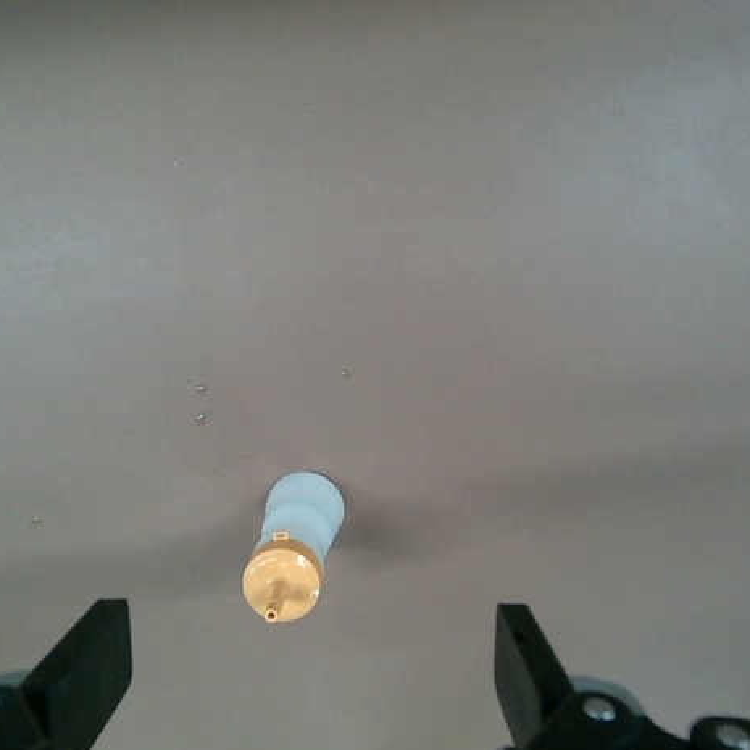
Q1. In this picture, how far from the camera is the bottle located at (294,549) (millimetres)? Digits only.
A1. 423

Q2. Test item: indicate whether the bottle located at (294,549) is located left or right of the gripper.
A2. left

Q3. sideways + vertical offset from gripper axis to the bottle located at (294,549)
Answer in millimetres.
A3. left: 30, then down: 78

